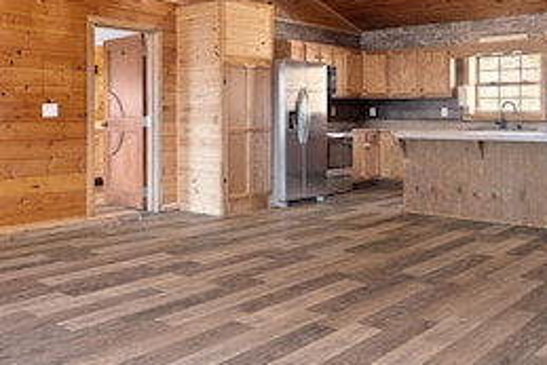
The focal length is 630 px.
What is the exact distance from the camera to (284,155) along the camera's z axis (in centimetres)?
758

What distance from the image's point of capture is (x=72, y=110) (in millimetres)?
5818

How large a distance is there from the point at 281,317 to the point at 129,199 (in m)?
3.85

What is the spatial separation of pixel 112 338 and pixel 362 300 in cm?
157

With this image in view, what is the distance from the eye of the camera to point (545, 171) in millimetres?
6595

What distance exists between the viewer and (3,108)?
5.18 meters

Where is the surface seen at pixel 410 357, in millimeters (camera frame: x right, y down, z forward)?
(586, 789, 3194)

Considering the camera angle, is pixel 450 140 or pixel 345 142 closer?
pixel 450 140

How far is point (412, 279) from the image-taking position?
4.56 metres

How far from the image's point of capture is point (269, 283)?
4276 mm

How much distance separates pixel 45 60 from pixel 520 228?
469 cm

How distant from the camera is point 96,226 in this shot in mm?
5985

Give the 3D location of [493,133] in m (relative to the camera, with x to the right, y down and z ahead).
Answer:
(2.02, -0.50, 6.68)

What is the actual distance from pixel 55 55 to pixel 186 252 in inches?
88.7

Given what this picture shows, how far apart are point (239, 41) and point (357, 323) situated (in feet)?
13.4

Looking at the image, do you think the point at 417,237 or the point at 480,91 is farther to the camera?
the point at 480,91

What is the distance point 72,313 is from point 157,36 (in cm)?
401

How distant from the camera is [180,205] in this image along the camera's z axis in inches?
279

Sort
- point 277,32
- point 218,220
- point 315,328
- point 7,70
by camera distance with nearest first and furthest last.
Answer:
point 315,328 → point 7,70 → point 218,220 → point 277,32

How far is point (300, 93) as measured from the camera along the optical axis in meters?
7.70

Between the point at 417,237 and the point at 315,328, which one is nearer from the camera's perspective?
the point at 315,328

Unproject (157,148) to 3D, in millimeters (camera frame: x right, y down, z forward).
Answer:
(-1291, -372, 6811)

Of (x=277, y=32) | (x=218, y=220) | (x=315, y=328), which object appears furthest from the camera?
(x=277, y=32)
